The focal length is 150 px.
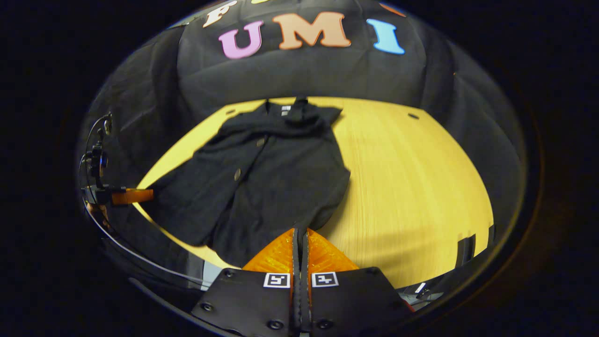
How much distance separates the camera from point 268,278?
67mm

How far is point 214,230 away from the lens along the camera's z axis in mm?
210

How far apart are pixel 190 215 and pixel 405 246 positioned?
0.366 m

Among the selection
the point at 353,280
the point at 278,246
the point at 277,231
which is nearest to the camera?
the point at 353,280

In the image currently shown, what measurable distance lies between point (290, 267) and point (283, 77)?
0.876 m

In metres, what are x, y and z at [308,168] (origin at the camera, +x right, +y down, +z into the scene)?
(0.025, -0.032, 0.290)

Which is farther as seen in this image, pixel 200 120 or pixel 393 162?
pixel 200 120

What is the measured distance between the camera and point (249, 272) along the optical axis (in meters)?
0.071

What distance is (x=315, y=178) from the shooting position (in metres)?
0.272

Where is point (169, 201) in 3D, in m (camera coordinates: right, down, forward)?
(-0.287, 0.049, 0.262)

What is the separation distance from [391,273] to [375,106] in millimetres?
696

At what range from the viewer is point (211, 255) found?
0.611 feet

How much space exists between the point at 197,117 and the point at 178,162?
813 mm

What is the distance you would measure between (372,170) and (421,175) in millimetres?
120

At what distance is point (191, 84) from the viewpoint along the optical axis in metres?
0.675

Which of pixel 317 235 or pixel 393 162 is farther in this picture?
pixel 393 162

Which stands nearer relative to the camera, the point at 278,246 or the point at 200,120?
the point at 278,246

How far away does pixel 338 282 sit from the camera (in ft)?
0.202

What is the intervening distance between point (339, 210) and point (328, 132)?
0.237 meters

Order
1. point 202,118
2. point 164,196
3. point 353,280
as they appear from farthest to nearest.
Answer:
point 202,118, point 164,196, point 353,280

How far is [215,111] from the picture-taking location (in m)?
0.857

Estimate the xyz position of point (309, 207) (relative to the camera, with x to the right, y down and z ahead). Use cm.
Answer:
(2.2, 4.1, 23.0)

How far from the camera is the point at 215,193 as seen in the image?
10.66 inches
